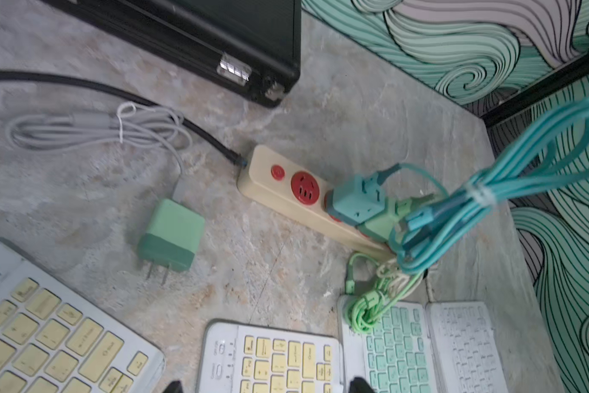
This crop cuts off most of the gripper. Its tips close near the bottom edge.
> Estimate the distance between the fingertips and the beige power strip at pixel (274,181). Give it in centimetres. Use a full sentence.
Measured at the fingertips, my distance to the beige power strip at pixel (274,181) is 22.0 cm.
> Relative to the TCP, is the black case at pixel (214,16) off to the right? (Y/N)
N.
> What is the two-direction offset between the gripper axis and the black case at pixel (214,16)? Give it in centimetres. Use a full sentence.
It's 5.0 cm left and 13.1 cm up in the gripper's frame.
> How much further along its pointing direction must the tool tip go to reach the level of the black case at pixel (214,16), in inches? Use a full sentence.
Depth-wise, along the approach, the black case at pixel (214,16) lies in front of the fingers by 10.5 in.
